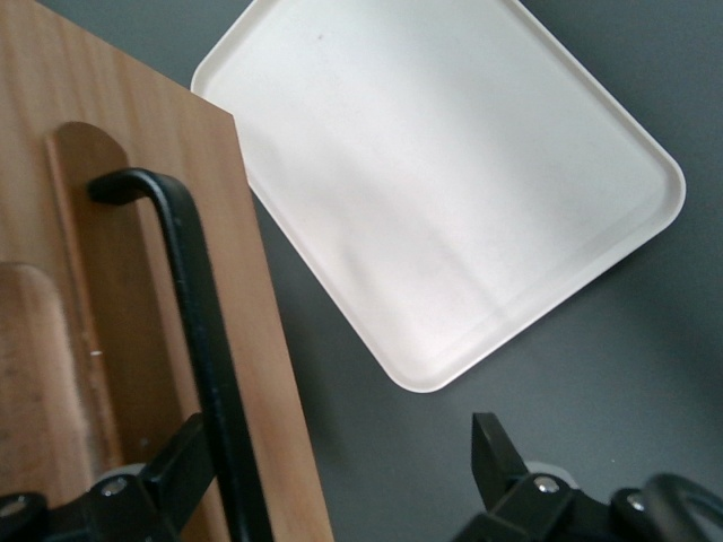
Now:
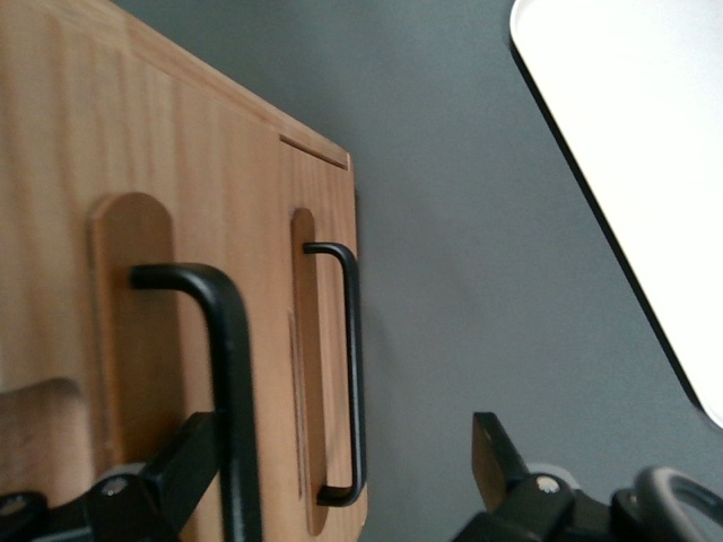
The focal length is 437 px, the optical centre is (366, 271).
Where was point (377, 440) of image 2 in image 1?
hidden
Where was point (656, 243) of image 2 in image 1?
[329, 243]
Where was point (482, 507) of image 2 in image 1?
on the gripper
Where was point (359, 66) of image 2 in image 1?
hidden
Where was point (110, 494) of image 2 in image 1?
on the gripper
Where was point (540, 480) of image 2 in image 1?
on the gripper
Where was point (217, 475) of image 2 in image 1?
on the gripper
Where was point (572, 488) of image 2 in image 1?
on the gripper
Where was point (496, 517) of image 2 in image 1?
on the gripper
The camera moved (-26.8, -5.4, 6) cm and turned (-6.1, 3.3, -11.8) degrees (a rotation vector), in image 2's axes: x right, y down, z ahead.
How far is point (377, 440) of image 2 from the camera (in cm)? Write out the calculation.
Same point in image 1: hidden, so can't triangulate
Depth by eye ≈ 40.9 cm
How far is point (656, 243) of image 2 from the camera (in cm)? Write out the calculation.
Same point in image 1: (329, 243)
Lens distortion: small
Corrected for the turn = (329, 243) rotated by (6.1, -3.3, 11.8) degrees = (314, 186)
Shift in x = 314 − 656 = -342 px
Pixels from centre = 314 − 366 = -52 px
Depth = (focal length × move right − pixels from centre × move ahead) ÷ shift = (437 × (-26.8) − (-52) × 6) ÷ (-342) = (-11711.6 − (-312)) ÷ (-342) = -11399.6 ÷ (-342) = 33.3 cm
